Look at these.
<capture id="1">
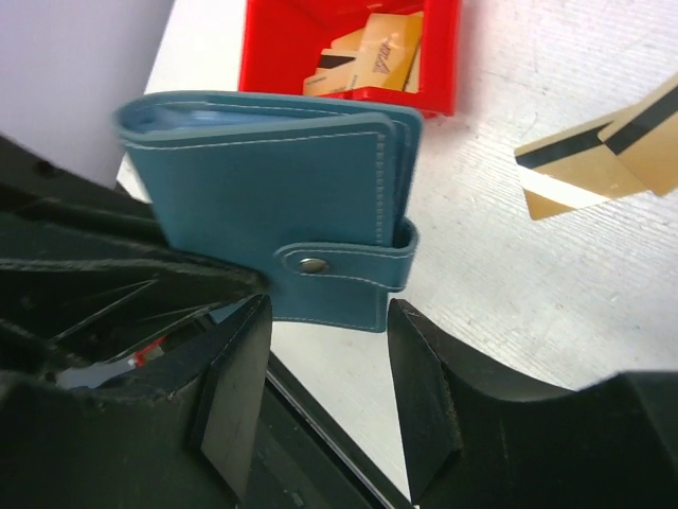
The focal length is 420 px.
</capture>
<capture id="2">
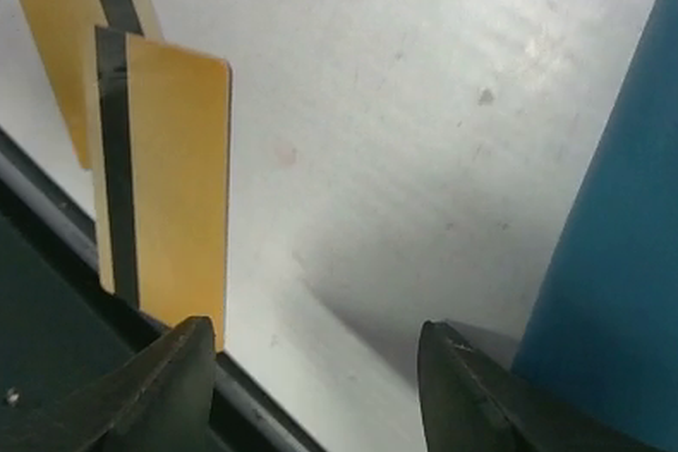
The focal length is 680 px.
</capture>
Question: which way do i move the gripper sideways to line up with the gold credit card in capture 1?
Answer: Right

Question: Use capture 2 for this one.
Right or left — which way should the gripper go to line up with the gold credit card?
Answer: Left

